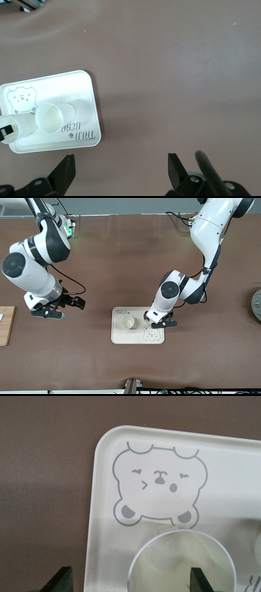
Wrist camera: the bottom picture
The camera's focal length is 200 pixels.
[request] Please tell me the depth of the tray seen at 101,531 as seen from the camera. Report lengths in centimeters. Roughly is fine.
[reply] ~22 centimeters
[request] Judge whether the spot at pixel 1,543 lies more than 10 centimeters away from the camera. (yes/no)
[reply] yes
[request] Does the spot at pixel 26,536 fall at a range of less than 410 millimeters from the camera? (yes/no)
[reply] yes
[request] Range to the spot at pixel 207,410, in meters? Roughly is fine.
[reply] ~0.22 meters
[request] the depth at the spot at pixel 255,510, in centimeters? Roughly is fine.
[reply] ~21 centimeters
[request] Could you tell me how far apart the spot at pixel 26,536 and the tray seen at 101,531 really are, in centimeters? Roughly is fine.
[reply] ~8 centimeters
